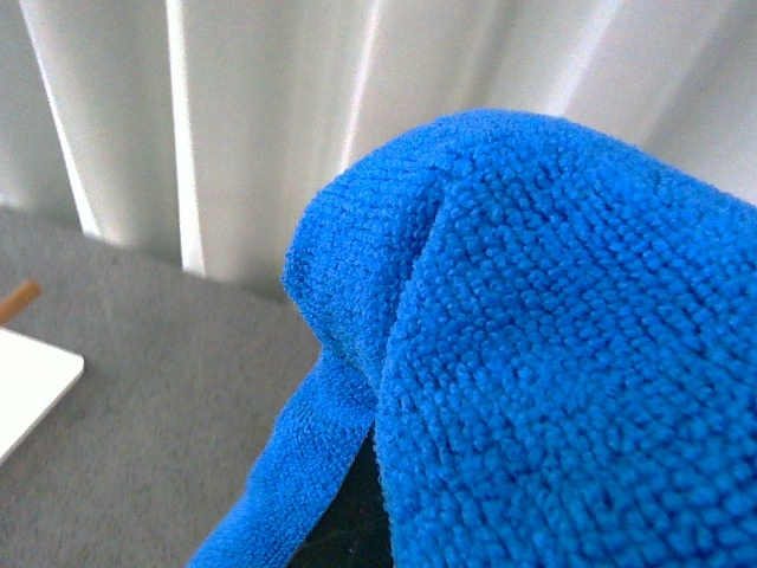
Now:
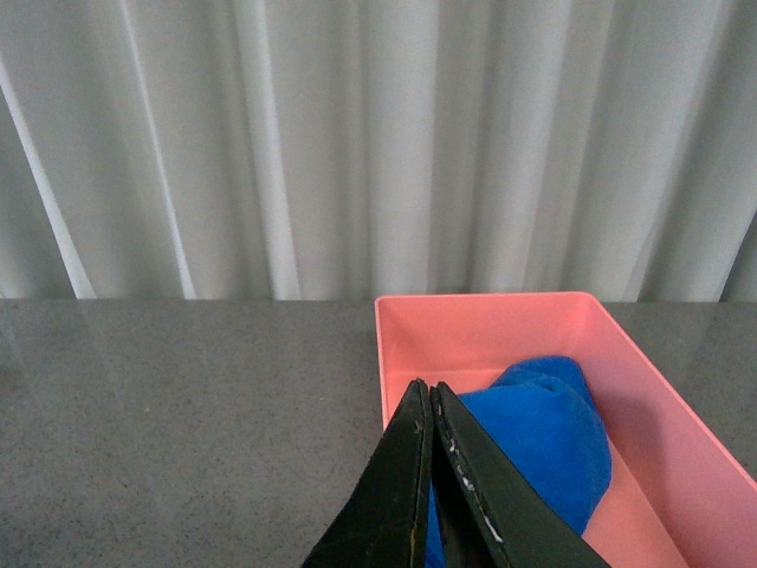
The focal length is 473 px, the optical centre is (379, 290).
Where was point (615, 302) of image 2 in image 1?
out of view
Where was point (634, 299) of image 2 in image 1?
out of view
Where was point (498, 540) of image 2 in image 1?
on the gripper
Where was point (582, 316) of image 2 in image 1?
out of view
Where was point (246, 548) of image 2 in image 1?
out of view
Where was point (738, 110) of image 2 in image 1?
out of view
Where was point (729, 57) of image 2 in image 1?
out of view
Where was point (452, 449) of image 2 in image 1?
on the gripper
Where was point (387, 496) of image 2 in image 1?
on the gripper
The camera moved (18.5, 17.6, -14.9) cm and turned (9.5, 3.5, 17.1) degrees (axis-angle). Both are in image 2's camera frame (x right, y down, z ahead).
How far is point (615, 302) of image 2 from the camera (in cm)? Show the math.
Match in image 1: out of view, so can't triangulate
Depth ≈ 69.6 cm
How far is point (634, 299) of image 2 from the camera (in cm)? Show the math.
Match in image 1: out of view, so can't triangulate
Depth ≈ 69.7 cm
